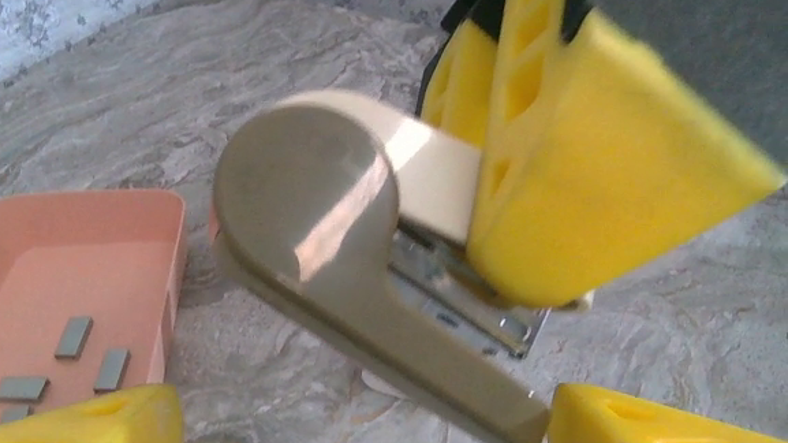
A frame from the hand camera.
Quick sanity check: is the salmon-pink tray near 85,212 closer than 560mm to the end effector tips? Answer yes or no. yes
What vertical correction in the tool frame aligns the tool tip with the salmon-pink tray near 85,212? down: 83mm
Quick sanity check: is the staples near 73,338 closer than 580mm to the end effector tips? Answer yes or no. yes
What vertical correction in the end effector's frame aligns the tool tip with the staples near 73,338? down: 130mm
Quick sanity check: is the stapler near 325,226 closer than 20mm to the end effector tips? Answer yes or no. no
